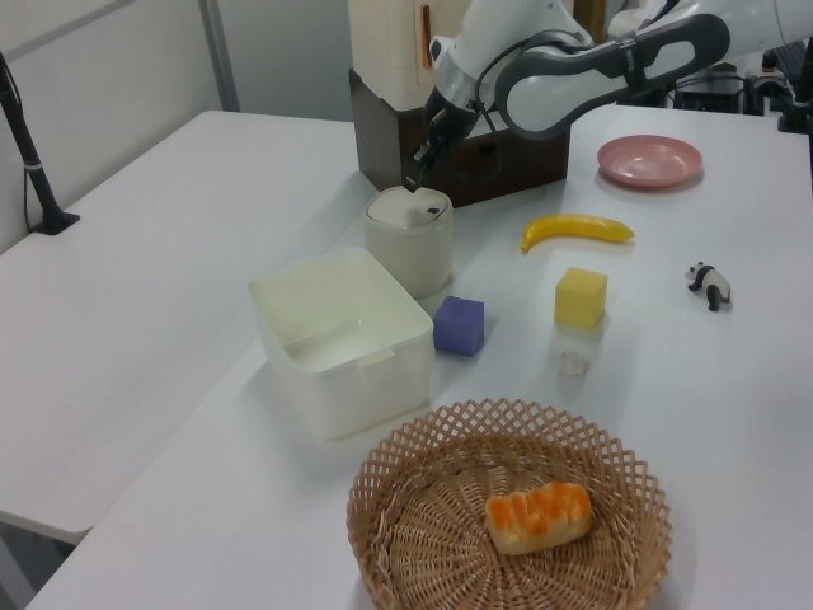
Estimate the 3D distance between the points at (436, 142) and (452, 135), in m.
0.03
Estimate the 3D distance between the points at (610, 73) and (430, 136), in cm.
29.1
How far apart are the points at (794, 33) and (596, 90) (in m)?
0.21
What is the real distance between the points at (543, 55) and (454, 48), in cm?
14.4
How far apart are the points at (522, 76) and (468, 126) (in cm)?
18.1
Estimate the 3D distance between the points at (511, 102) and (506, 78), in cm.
3.0
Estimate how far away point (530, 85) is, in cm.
87.8
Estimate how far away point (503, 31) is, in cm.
93.4
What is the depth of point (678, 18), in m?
0.82
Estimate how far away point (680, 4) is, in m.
0.83
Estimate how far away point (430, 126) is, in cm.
106.3
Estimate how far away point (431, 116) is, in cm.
105.6
